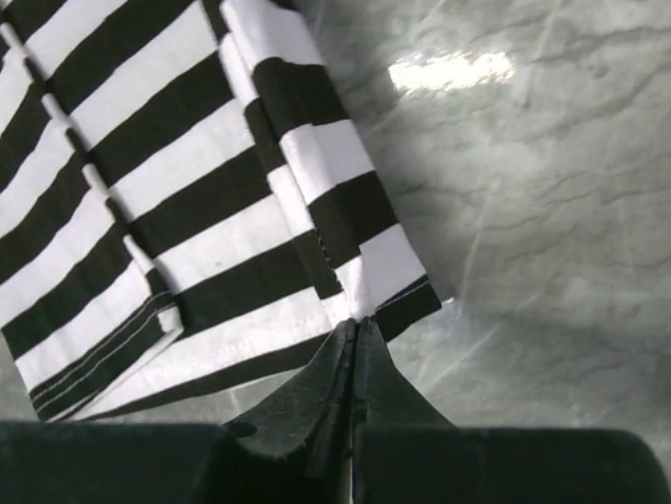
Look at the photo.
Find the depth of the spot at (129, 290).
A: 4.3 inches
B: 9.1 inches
B
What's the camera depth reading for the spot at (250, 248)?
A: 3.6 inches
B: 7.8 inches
B
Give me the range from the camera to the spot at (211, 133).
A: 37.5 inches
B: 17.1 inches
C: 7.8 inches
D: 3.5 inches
C
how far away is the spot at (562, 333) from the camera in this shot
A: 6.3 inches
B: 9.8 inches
A
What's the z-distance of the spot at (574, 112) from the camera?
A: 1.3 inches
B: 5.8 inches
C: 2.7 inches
B
